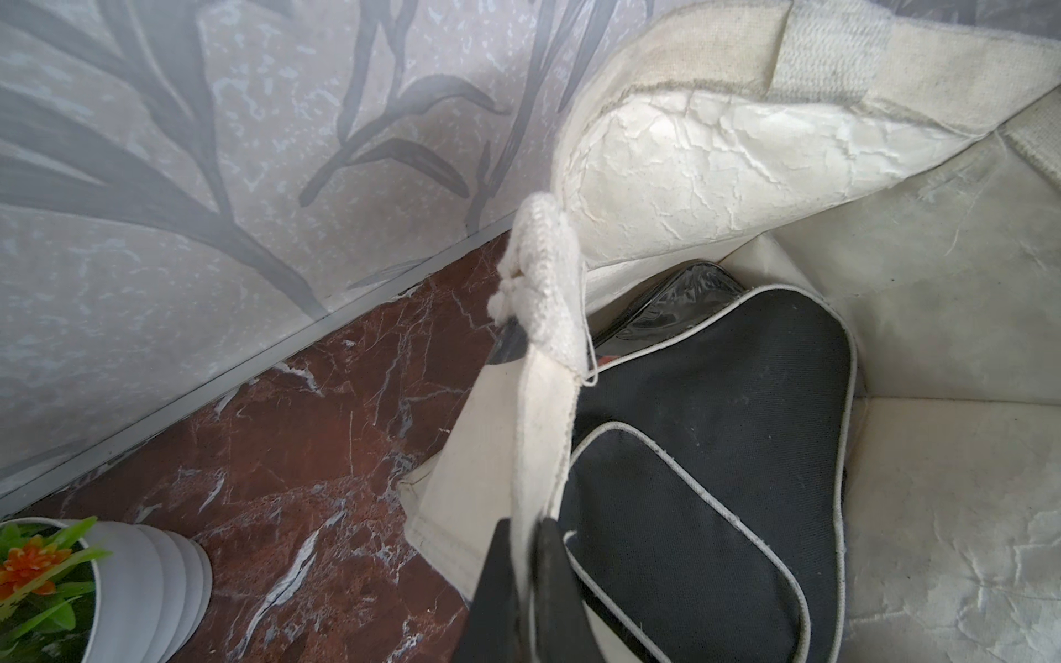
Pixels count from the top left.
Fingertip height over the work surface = 10.8 inches
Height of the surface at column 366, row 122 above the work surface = 6.5 inches
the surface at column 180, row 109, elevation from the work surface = 8.6 inches
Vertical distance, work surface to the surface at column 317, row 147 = 6.4 inches
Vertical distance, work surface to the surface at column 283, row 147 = 6.8 inches
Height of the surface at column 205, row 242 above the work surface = 5.2 inches
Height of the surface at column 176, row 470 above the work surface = 0.0 inches
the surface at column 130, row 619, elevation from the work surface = 3.6 inches
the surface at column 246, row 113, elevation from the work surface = 8.0 inches
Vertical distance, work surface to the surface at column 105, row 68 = 9.8 inches
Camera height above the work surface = 15.1 inches
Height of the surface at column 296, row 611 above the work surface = 0.0 inches
